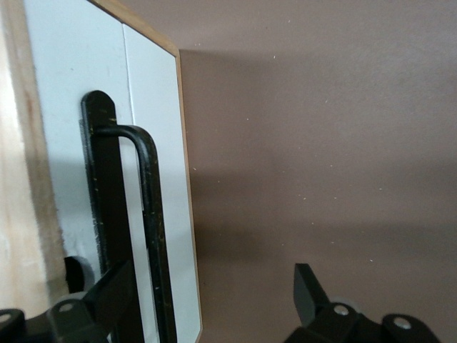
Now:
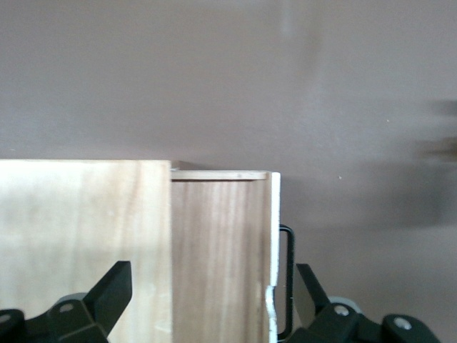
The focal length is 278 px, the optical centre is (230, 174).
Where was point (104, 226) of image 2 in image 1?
out of view
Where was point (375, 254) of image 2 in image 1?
out of view
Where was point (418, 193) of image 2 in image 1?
out of view
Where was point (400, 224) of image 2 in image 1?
out of view
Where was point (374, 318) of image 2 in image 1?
on the gripper
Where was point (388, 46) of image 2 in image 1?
out of view
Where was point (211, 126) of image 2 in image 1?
out of view
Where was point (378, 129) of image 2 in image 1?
out of view
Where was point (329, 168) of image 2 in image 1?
out of view
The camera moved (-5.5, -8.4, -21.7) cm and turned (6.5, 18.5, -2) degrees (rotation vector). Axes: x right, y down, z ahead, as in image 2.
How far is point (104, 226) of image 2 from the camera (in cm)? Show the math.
In image 1: out of view, so can't triangulate
Depth by eye ≈ 29.0 cm
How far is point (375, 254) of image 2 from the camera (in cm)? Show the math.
In image 1: out of view, so can't triangulate
Depth by eye ≈ 56.0 cm
